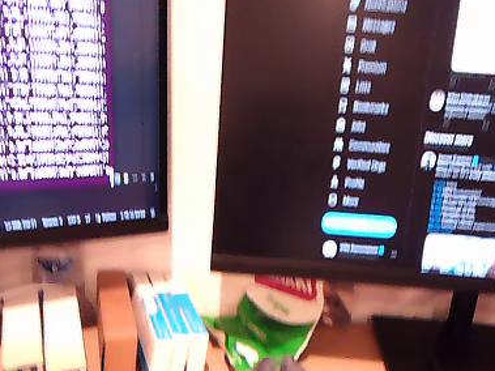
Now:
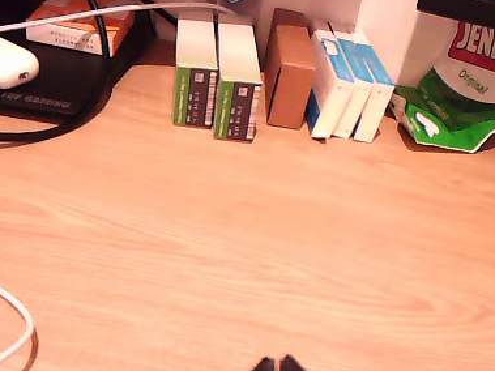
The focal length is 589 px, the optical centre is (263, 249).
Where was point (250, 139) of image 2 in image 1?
out of view
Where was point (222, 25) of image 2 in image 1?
[47, 304]
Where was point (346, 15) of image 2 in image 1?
[162, 264]
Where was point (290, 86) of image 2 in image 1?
[117, 354]
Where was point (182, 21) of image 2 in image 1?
[7, 311]
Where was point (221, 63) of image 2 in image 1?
[46, 354]
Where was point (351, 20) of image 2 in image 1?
[167, 267]
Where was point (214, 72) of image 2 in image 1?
[40, 366]
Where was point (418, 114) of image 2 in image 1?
[238, 344]
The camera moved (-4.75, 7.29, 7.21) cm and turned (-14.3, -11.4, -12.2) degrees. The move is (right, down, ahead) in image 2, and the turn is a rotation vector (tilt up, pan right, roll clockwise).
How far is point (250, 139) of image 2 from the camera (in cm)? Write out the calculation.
Same point in image 1: out of view, so can't triangulate
Estimated depth ≈ 46.2 cm
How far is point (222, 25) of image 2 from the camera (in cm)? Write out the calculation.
Same point in image 1: (47, 304)
Lens distortion: small
Corrected for the turn = (47, 304) rotated by (14.3, 11.4, 12.2) degrees = (179, 124)
Disparity in y = 124 - 25 = 99 px
Pixels from centre = 124 - 249 = -125 px
Depth = (focal length * move down - pixels from centre * move ahead) / disparity = (589 * 7.29 - (-125) * 7.21) / 99 = (4293.81 - (-901.25)) / 99 = 5195.06 / 99 = 52.5 cm
